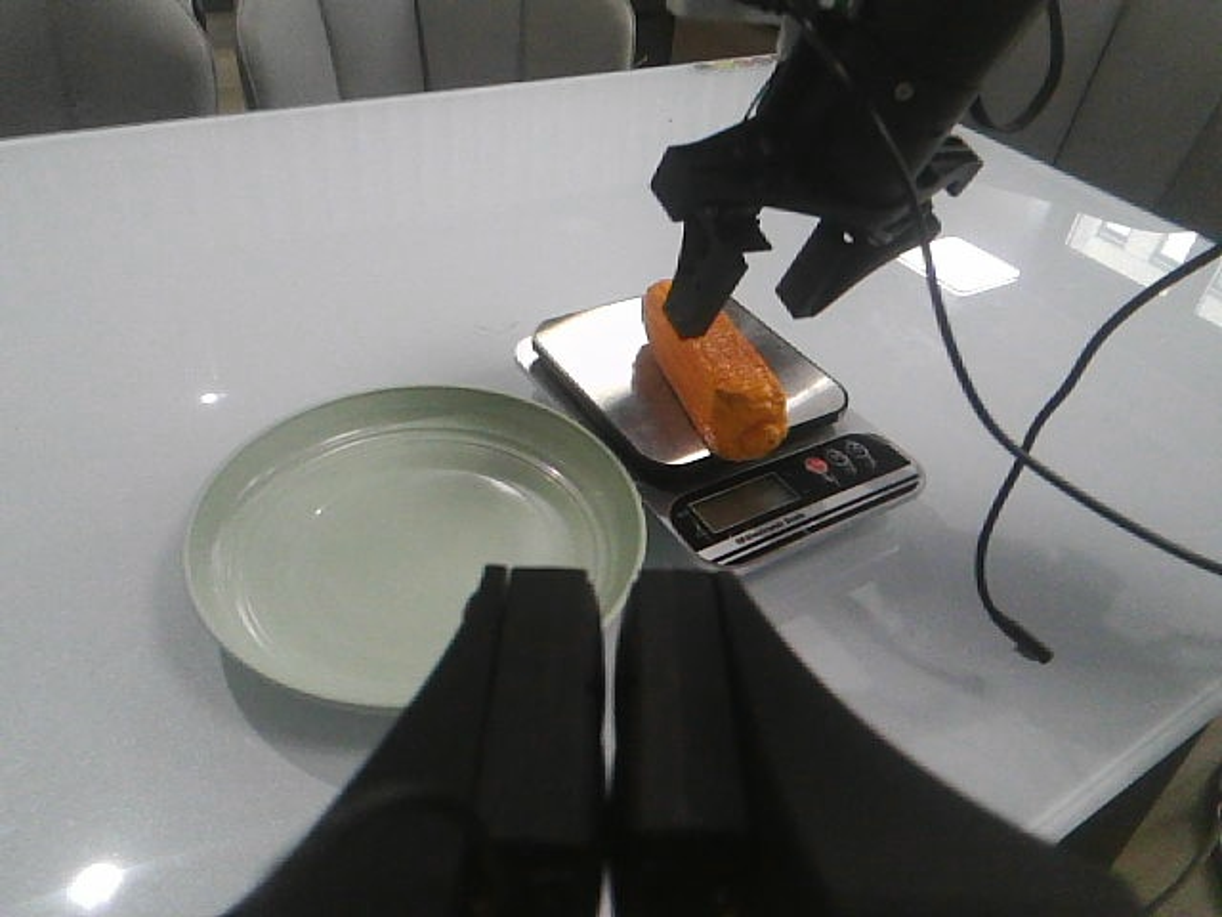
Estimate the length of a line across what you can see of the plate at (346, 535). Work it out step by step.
Physical size ≈ 19.5 cm
Opposite edges: (204, 622), (608, 449)
Size in pixels = √((608 - 204)² + (622 - 449)²) = 439 px
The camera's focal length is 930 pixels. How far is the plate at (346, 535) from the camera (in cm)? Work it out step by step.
Distance from the camera = focal length · physical size / size in pixels = 930 · 19.5 / 439 = 41.3 cm
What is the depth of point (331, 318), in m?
0.591
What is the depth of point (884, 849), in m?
0.064
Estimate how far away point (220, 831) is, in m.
0.329
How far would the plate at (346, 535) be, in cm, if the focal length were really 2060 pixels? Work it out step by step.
Distance from the camera = focal length · physical size / size in pixels = 2060 · 19.5 / 439 = 91.5 cm
